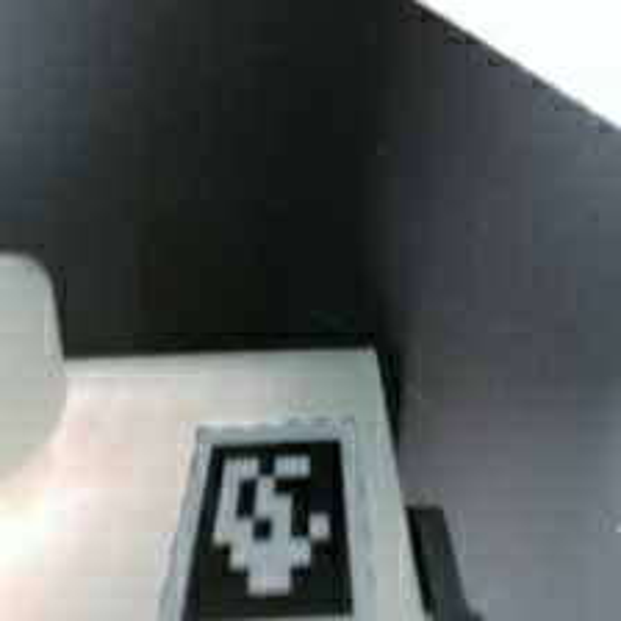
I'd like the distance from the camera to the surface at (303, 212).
7.6 cm.
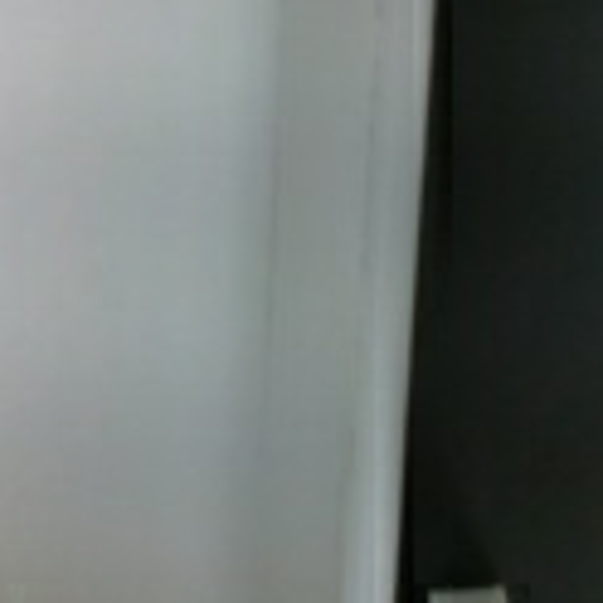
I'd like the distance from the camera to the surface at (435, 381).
21.6 cm.
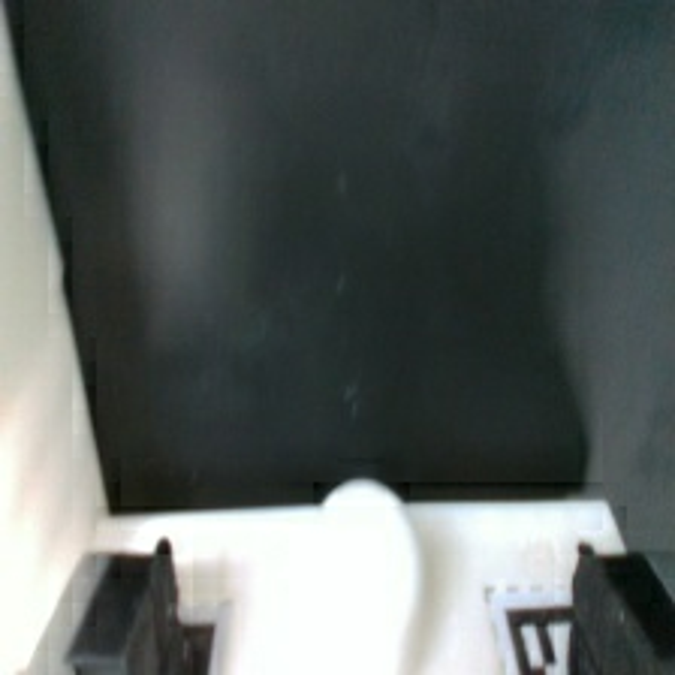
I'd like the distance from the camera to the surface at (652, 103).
8.7 cm.
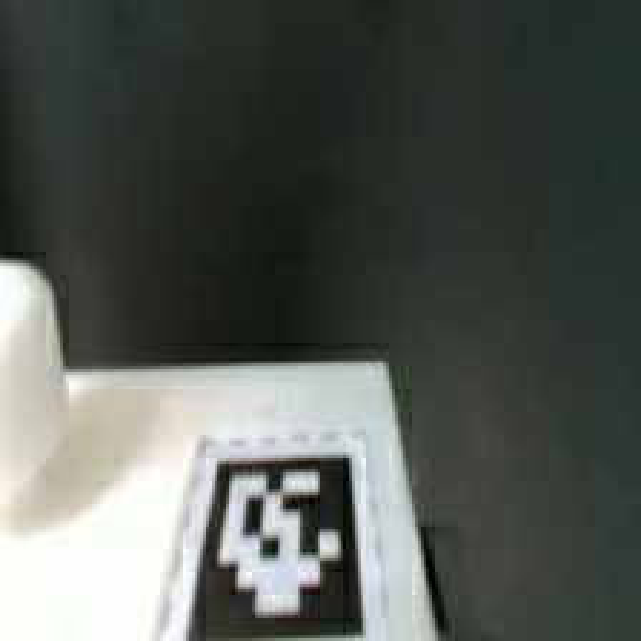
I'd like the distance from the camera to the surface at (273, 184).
12.9 cm.
